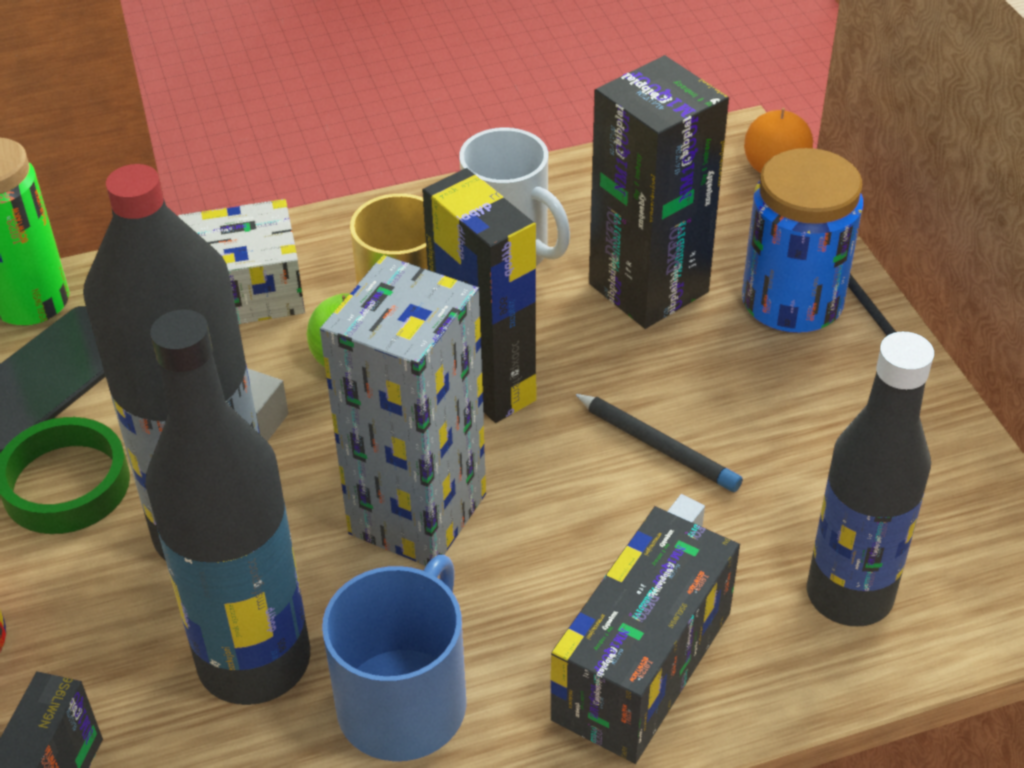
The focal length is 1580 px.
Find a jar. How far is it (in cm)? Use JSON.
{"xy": [802, 239], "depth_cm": 118.0}
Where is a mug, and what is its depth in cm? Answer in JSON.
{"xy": [397, 642], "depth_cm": 103.9}
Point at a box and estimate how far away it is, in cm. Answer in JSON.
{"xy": [643, 633], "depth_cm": 96.4}
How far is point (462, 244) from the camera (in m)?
1.097
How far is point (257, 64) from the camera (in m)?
3.113
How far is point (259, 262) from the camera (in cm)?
123.4
